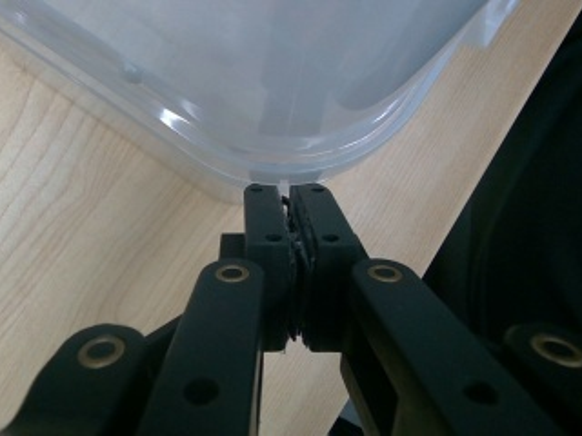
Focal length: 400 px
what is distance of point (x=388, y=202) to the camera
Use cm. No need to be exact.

24

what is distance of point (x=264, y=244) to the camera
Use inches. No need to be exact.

3

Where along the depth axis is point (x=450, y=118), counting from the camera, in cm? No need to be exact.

25

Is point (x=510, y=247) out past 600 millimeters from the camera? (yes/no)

No

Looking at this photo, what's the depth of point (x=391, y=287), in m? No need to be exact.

0.07

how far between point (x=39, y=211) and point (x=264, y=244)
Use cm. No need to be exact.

17

